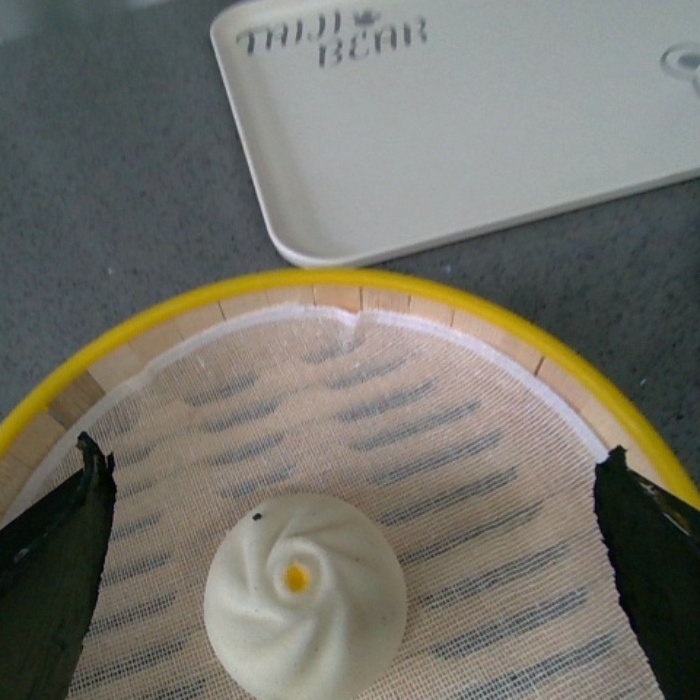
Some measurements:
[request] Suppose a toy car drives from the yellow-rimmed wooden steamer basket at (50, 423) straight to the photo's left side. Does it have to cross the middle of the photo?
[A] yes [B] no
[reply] [B] no
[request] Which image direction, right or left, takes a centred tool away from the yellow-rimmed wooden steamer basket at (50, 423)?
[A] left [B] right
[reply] [B] right
